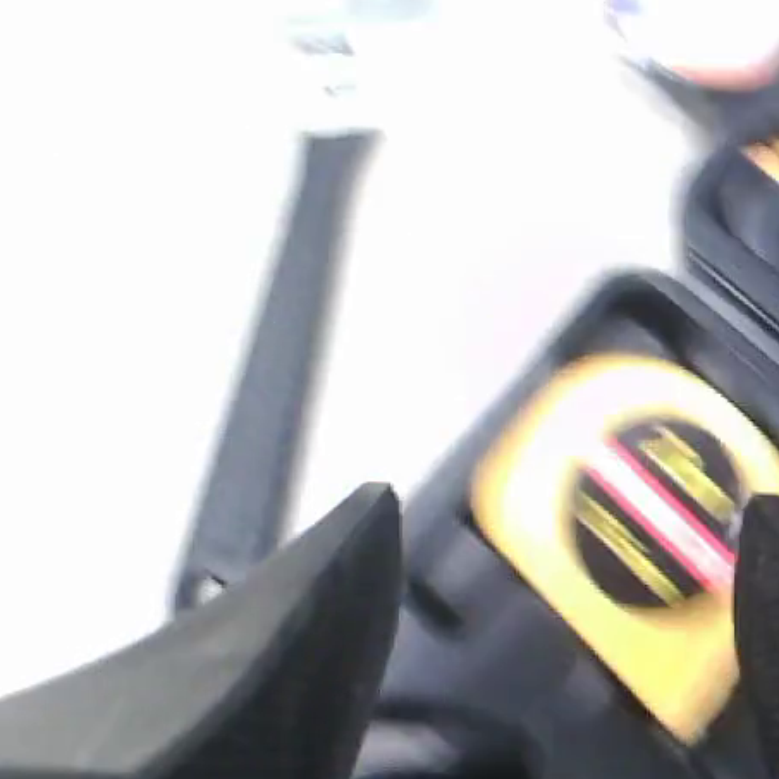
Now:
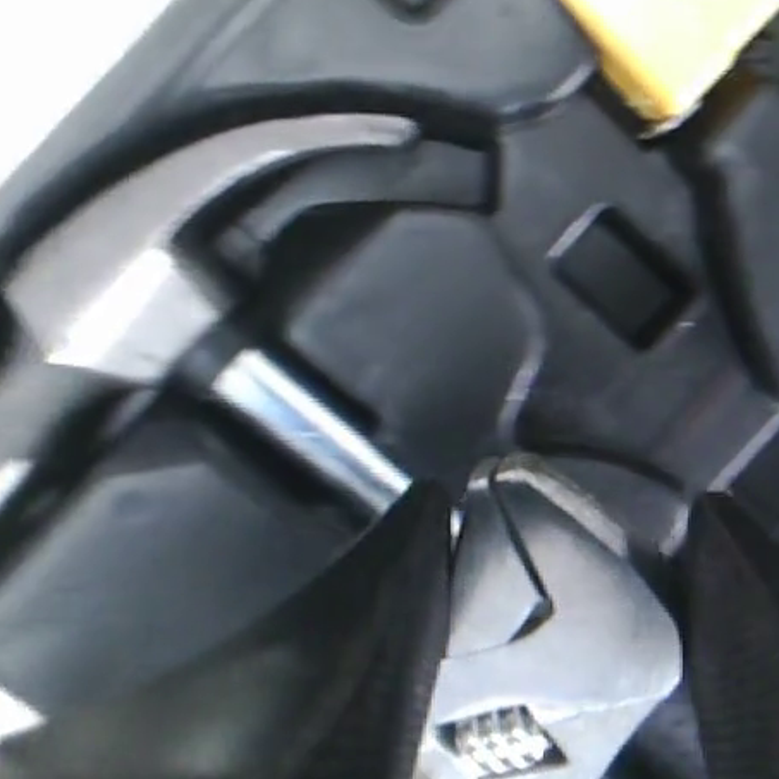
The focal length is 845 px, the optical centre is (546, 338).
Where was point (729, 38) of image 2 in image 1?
[704, 648]
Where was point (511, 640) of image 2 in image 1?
out of view
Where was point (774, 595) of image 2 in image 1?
on the gripper
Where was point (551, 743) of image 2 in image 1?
out of view
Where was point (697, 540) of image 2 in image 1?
on the gripper
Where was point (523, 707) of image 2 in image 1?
out of view
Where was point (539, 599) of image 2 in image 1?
out of view
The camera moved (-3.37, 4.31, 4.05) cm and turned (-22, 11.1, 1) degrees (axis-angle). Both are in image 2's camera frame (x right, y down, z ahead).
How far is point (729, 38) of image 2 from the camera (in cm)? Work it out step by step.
In image 1: (704, 648)
Lens distortion: small
With the camera's turn undone = (704, 648) rotated by (22, -11.1, -1) degrees = (534, 306)
Shift in y = 306 − 38 = 268 px
Pixels from centre = 306 − 338 = -32 px
Depth = (focal length × move down − pixels from centre × move ahead) ÷ shift = (845 × 4.31 − (-32) × 4.05) ÷ 268 = (3641.95 − (-129.6)) ÷ 268 = 3771.55 ÷ 268 = 14.1 cm
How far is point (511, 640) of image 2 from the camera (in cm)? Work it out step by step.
In image 1: out of view, so can't triangulate
Depth by eye ≈ 11.2 cm
